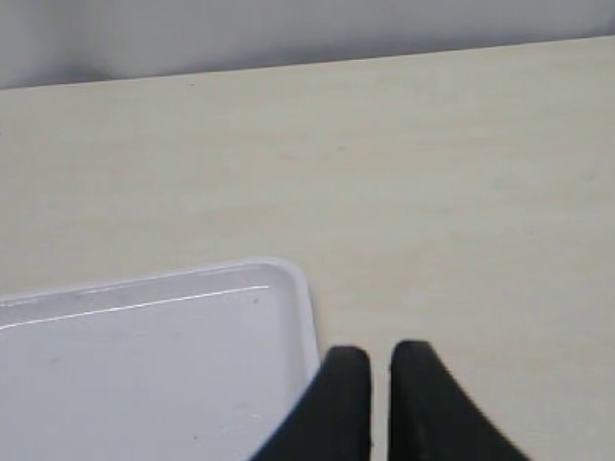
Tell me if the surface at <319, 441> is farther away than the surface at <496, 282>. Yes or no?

no

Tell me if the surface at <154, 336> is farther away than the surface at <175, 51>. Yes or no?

no

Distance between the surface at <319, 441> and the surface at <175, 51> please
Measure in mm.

approx. 665 millimeters

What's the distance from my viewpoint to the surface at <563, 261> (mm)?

approx. 429 millimeters

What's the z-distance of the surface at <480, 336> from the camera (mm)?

approx. 388 millimeters

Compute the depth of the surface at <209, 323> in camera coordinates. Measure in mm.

approx. 421 millimeters

